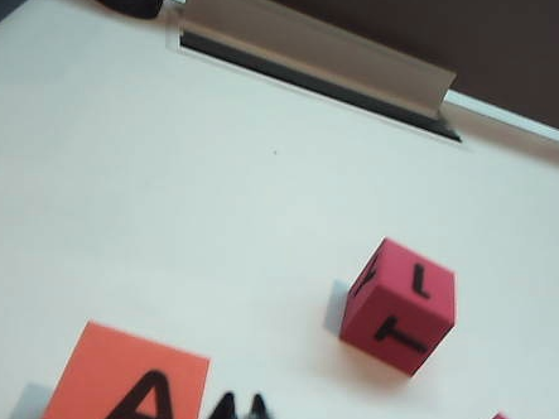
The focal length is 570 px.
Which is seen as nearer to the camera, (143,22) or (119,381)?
(119,381)

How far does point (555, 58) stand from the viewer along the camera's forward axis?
0.803 meters

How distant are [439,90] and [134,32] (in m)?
0.415

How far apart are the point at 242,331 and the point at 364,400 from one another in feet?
0.253

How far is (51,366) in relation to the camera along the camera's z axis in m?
0.263

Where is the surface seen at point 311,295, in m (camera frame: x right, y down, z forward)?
(0.021, 0.056, 0.373)

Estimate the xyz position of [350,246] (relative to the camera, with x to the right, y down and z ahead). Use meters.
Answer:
(0.054, 0.028, 0.435)

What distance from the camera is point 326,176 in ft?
1.670

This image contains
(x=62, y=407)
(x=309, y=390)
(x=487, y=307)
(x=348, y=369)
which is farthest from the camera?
(x=487, y=307)

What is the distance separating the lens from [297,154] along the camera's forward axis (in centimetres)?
52.0

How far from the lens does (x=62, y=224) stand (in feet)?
1.099

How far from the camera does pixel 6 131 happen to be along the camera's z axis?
0.380m

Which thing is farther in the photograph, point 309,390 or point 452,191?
point 452,191

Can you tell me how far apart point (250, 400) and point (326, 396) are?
45 millimetres

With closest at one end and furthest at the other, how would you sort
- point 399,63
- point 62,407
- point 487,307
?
1. point 62,407
2. point 487,307
3. point 399,63

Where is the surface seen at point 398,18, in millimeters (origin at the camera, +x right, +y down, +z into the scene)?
(155, -251, 738)

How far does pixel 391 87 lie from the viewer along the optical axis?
2.509ft

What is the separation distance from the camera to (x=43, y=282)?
297 millimetres

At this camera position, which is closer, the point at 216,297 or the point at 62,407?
the point at 62,407

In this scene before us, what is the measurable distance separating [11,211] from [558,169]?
2.380ft

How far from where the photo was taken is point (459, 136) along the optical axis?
74.7 centimetres

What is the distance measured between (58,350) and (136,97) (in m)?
0.266

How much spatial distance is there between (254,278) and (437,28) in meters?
0.534
